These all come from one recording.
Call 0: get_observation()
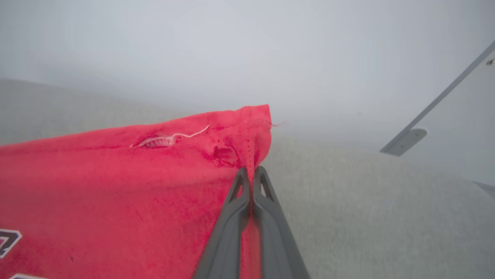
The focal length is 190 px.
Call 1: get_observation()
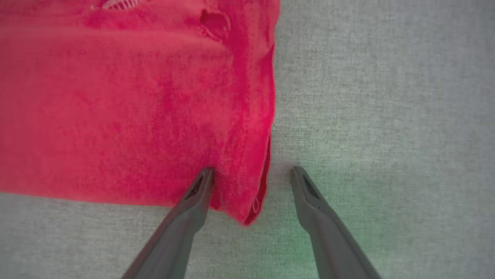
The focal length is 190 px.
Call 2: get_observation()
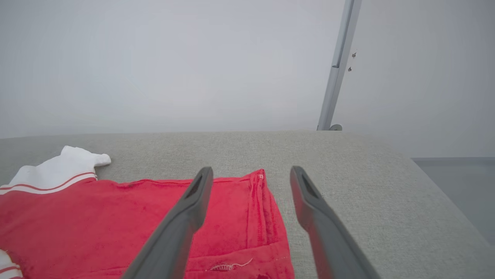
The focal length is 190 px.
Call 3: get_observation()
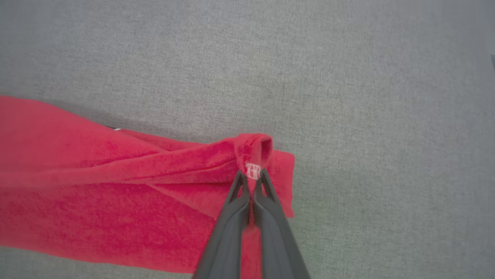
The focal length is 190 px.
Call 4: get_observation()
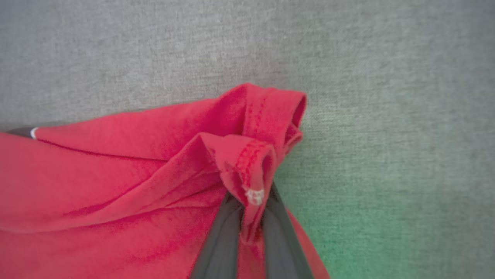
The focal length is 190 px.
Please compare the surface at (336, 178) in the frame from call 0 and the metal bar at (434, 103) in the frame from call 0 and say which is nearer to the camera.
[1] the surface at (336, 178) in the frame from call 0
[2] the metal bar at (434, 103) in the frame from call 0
[1]
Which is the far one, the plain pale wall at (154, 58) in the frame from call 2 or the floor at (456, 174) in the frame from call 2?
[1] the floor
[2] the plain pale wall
[1]
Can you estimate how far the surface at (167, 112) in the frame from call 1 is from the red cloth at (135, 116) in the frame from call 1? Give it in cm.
1.6 centimeters.
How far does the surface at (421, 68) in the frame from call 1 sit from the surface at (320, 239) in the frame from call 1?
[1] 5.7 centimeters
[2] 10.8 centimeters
[2]
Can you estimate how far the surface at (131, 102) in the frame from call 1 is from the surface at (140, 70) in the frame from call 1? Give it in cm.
1.6 centimeters.
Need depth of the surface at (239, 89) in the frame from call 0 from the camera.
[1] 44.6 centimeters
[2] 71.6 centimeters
[1]
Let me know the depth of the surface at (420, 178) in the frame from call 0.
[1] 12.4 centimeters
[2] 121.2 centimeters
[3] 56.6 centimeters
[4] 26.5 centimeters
[4]
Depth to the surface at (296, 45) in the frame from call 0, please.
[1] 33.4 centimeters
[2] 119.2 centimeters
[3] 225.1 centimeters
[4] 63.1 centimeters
[1]
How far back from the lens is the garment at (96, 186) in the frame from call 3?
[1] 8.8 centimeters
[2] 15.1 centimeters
[2]
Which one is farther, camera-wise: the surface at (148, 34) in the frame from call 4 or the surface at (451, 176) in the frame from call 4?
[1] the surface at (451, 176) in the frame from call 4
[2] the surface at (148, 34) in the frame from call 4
[2]
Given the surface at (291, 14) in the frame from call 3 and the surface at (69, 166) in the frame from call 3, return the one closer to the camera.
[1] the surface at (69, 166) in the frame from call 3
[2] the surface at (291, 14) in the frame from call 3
[1]
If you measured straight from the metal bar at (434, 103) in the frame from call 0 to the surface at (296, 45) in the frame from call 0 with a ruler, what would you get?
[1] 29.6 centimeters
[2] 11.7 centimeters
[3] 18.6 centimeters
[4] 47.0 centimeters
[1]
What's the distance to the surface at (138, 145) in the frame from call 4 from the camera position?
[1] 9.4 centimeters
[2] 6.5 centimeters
[1]
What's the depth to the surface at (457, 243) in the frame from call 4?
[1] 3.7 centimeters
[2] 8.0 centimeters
[2]
